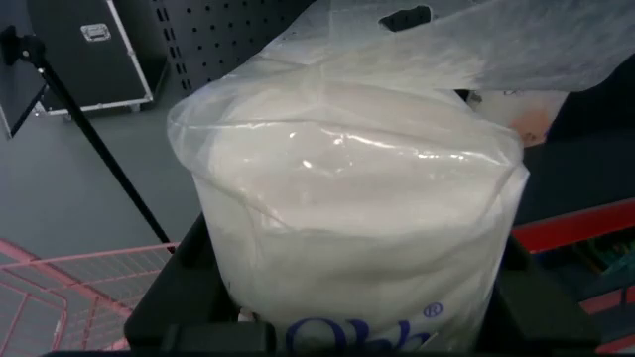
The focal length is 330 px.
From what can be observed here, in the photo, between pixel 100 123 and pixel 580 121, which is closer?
pixel 580 121

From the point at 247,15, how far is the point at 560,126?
552 millimetres

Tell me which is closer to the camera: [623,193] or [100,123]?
[623,193]

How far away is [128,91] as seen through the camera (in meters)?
2.264

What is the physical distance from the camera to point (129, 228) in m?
1.723

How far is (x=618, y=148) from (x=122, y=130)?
261.4cm

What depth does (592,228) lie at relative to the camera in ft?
1.474

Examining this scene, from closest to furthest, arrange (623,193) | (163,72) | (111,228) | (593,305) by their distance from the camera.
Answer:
(623,193) < (593,305) < (111,228) < (163,72)

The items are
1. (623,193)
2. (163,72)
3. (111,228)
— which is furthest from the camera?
(163,72)

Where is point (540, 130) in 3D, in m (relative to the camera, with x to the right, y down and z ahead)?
(0.373, -0.090, 0.534)

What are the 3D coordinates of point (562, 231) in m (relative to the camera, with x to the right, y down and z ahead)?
(0.335, 0.064, 0.437)

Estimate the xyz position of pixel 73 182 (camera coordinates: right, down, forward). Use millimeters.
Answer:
(-1474, -11, 1981)

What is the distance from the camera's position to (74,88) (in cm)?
214.5

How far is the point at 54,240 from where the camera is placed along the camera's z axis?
1691mm

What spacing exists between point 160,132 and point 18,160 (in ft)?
2.963

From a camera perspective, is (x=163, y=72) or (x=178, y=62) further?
(x=163, y=72)

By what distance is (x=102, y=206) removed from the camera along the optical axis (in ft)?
6.041

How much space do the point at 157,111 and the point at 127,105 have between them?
0.204m

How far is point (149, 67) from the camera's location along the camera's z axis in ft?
7.768

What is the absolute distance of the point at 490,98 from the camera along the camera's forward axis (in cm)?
46.9

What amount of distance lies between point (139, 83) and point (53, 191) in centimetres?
87.8

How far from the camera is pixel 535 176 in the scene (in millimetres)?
501

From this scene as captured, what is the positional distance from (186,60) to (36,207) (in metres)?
1.978
